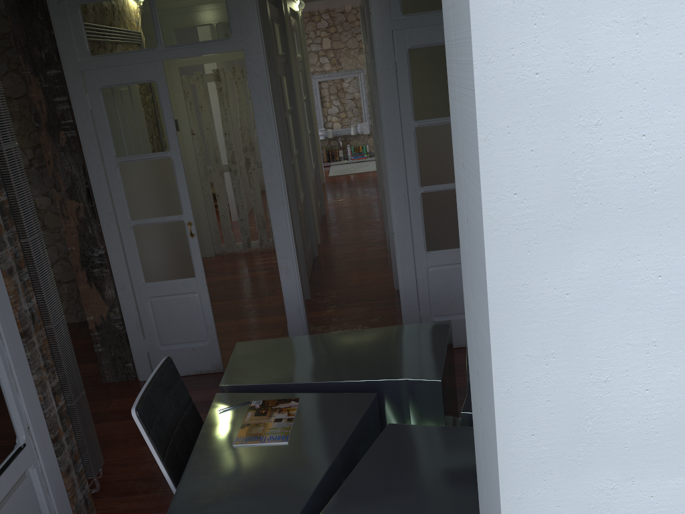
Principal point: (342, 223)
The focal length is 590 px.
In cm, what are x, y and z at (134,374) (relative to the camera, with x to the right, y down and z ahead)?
(-151, 109, 431)

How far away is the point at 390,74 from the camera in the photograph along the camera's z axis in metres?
3.67

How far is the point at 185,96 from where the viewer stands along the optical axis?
6.55m

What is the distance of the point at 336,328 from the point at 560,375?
3767mm

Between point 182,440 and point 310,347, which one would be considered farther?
point 310,347

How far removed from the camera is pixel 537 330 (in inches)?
39.4

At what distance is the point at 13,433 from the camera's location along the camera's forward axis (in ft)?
12.6

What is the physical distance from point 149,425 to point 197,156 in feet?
15.9

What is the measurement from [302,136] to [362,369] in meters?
4.24

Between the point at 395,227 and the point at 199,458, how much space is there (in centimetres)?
210

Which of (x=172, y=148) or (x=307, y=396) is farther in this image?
(x=172, y=148)

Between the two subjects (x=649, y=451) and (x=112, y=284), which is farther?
(x=112, y=284)

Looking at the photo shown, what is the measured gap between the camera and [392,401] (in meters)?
2.67

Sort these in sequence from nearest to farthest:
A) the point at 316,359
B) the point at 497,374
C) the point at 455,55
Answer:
the point at 455,55 → the point at 497,374 → the point at 316,359

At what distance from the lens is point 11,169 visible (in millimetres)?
2433

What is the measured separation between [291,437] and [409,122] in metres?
2.15

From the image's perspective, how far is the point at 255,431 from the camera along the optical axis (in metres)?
2.38

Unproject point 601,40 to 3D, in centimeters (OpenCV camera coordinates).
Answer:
(38, -27, 87)

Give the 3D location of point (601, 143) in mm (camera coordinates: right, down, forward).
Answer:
(400, -124, 915)

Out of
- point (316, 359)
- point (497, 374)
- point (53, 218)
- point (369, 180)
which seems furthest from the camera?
point (369, 180)

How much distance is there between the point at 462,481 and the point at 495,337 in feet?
3.87

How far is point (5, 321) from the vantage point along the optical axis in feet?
7.68

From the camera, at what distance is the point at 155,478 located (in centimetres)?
322
